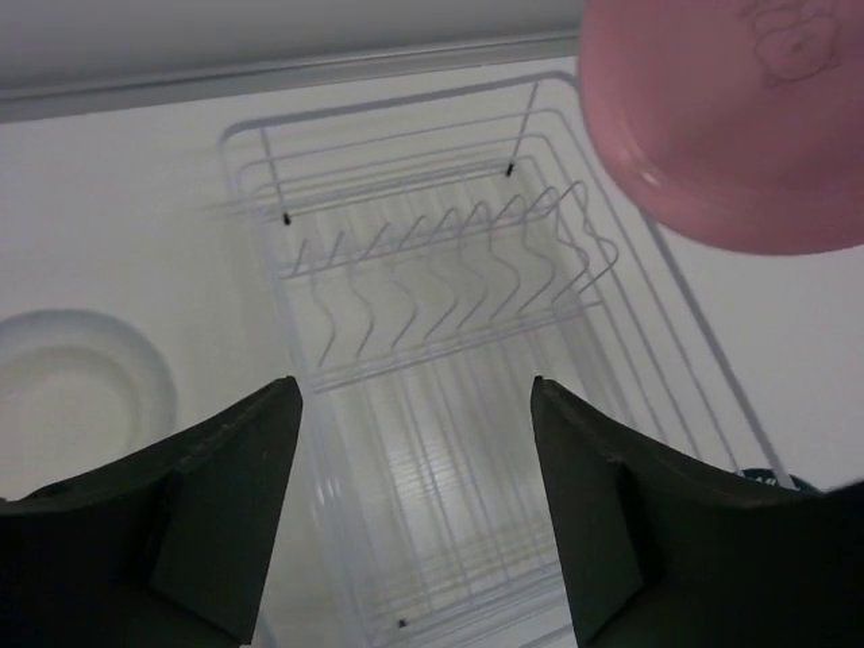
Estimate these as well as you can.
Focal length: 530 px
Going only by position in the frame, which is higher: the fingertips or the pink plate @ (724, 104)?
the pink plate @ (724, 104)
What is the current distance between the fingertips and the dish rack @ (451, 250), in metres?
0.375 metres
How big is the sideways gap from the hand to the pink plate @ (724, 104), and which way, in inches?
6.2 inches right
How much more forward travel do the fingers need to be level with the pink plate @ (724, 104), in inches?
7.0 inches
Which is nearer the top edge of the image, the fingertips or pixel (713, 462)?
the fingertips
